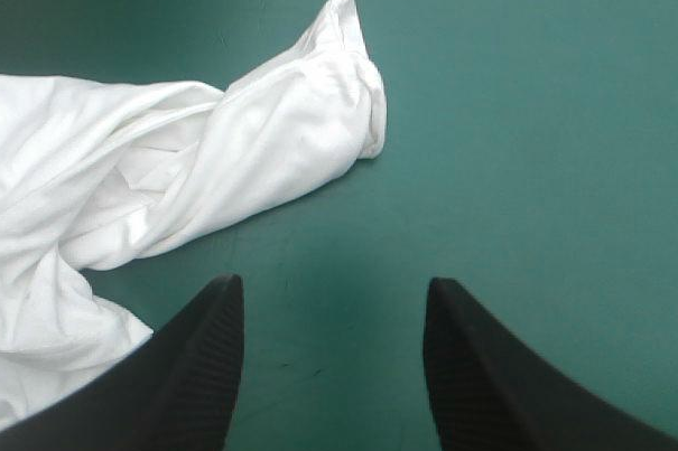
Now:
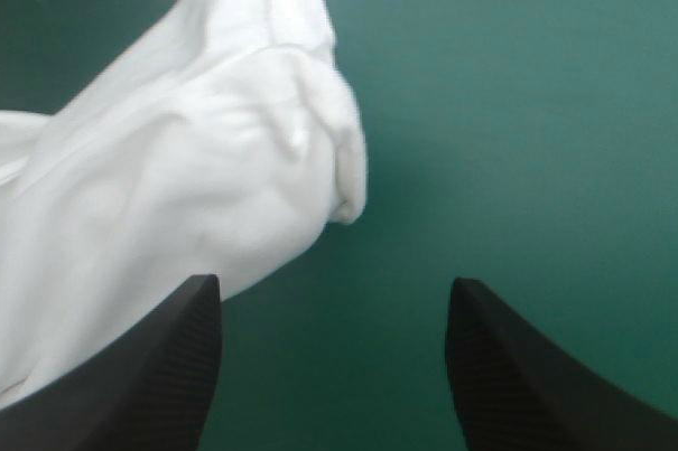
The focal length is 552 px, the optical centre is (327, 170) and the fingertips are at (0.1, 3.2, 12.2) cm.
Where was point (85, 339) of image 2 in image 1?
[229, 197]
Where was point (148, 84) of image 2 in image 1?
[287, 63]
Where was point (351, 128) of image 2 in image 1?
[379, 90]
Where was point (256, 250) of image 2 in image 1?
[327, 152]
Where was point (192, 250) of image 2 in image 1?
[295, 147]
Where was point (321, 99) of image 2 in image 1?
[366, 75]
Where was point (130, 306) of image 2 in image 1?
[258, 176]
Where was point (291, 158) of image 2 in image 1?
[350, 104]
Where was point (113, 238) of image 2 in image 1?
[257, 138]
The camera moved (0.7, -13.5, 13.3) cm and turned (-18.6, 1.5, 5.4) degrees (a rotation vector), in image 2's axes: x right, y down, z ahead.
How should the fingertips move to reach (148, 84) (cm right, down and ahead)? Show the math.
In image 1: (287, 63)
Lens distortion: small
Without the rotation = (287, 63) rotated by (18.6, -1.5, -5.4) degrees = (246, -138)
Disparity in y = -138 - 84 = -222 px
Pixels from centre = -138 - 170 = -308 px
Depth = (focal length × move down - pixels from centre × move ahead) / disparity = (552 × (-13.5) - (-308) × 13.3) / (-222) = (-7452 - (-4096.4)) / (-222) = -3355.6 / (-222) = 15.1 cm
Right of the camera = (x - centre x) × depth / focal length = (148 - 327) × 15.1 / 552 = -4.9 cm
Down from the camera = (y - centre y) × depth / focal length = (84 - 170) × 15.1 / 552 = -2.4 cm
From the fingertips = (right, down, depth) - fingertips = (-4.9, -2.4, 15.1) - (0.1, 3.2, 12.2) = (-5.0, -5.6, 2.9) cm
If I closed now, would that point be between the fingertips? no
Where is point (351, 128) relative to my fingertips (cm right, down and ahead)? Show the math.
In image 1: (379, 90)
Lens distortion: small
Without the rotation = (379, 90) rotated by (18.6, -1.5, -5.4) degrees = (352, -113)
Disparity in y = -113 - 128 = -241 px
Pixels from centre = -113 - 170 = -283 px
Depth = (focal length × move down - pixels from centre × move ahead) / disparity = (552 × (-13.5) - (-283) × 13.3) / (-241) = (-7452 - (-3763.9)) / (-241) = -3688.1 / (-241) = 15.3 cm
Right of the camera = (x - centre x) × depth / focal length = (351 - 327) × 15.3 / 552 = 0.7 cm
Down from the camera = (y - centre y) × depth / focal length = (128 - 170) × 15.3 / 552 = -1.2 cm
From the fingertips = (right, down, depth) - fingertips = (0.7, -1.2, 15.3) - (0.1, 3.2, 12.2) = (0.6, -4.4, 3.1) cm
If I closed now, would that point be between the fingertips? no
